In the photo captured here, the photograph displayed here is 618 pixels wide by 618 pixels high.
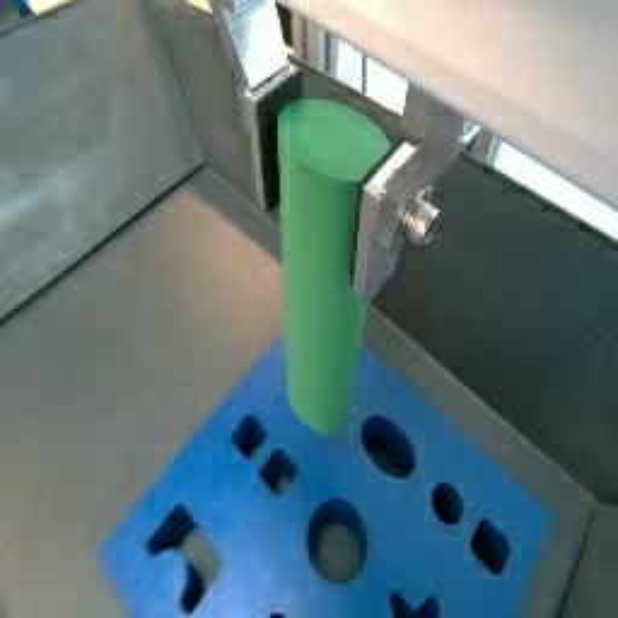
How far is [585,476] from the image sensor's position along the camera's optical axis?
31.5cm

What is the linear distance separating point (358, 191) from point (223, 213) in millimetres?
400

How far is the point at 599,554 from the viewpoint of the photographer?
0.28 m

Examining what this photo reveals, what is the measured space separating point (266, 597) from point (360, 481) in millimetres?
88

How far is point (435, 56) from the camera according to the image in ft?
0.24

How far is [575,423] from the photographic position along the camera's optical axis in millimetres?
308

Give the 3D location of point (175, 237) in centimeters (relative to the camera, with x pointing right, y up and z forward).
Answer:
(-16.2, 6.8, 48.0)

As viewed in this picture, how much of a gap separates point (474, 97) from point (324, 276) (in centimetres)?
8.1

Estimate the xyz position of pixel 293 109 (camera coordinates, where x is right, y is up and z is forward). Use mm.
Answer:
(-3, 54, 136)

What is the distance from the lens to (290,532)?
265 millimetres

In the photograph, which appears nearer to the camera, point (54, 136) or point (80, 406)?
point (80, 406)

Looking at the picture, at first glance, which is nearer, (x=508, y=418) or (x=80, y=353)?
(x=508, y=418)

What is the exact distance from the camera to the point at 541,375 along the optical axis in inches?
12.41

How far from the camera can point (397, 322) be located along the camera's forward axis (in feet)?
1.32

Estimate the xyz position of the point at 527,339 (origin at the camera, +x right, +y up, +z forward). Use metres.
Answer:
(0.189, -0.019, 0.314)

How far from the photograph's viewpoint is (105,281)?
44.9 centimetres

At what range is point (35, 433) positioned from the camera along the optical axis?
35.9 cm

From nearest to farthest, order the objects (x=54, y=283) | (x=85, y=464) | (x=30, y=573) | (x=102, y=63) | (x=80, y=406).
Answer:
1. (x=30, y=573)
2. (x=85, y=464)
3. (x=80, y=406)
4. (x=54, y=283)
5. (x=102, y=63)

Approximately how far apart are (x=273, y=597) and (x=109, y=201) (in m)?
0.41

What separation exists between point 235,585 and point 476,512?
173mm

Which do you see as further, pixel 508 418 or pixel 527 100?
pixel 508 418

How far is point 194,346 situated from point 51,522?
6.62 inches

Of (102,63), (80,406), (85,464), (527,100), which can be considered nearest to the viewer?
(527,100)
